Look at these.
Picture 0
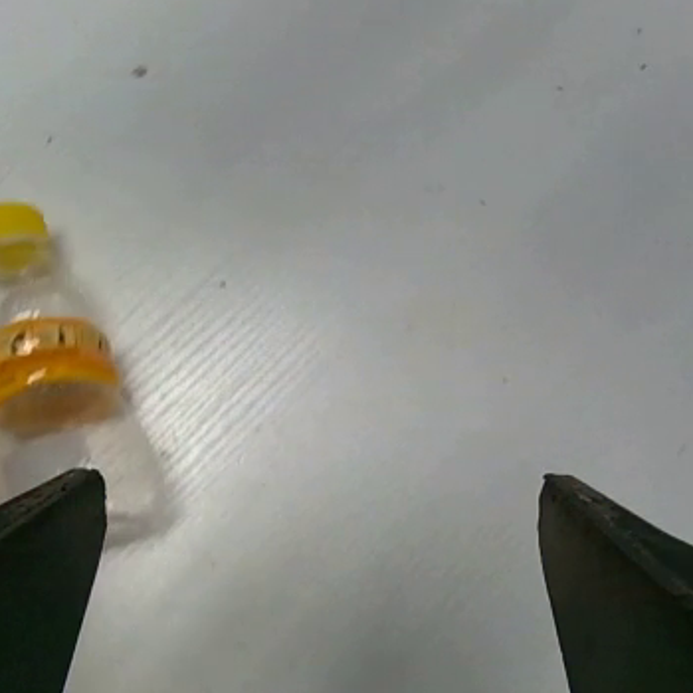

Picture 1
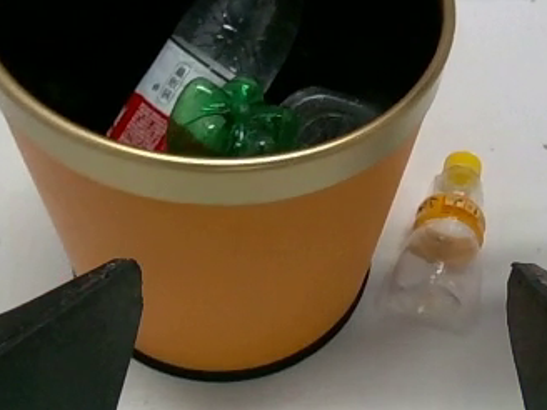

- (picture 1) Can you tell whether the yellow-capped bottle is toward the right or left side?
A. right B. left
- A. right
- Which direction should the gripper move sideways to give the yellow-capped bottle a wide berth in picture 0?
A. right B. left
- A. right
